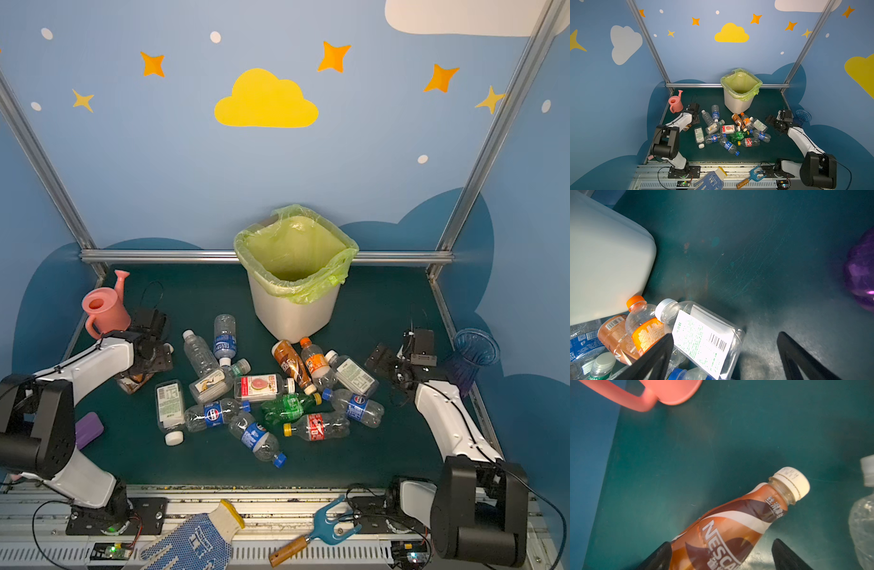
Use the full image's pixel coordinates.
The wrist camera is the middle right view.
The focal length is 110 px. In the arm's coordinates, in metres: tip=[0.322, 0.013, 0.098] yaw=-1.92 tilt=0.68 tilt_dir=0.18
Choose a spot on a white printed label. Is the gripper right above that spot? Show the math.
White printed label: pixel (705, 338)
Spot straight below the gripper: (741, 315)
Gap right in the image ≈ -0.044 m
Gap up in the image ≈ -0.025 m
Image right, in the arm's axes = (cos(yaw), sin(yaw)) = (cos(-1.92), sin(-1.92)) = (-0.342, -0.940)
Image up, in the arm's axes = (-sin(yaw), cos(yaw)) = (0.940, -0.342)
Move = gap right · image right + gap up · image up = -0.044 · (-0.342, -0.940) + (-0.025) · (0.940, -0.342) = (-0.008, 0.050) m
New position = tip + move = (0.322, 0.013) + (-0.008, 0.050) = (0.314, 0.063) m
Length of the move = √((-0.008)² + 0.050²) = 0.051 m
Lined up (within 0.02 m)? 0.051 ≥ 0.02, so no
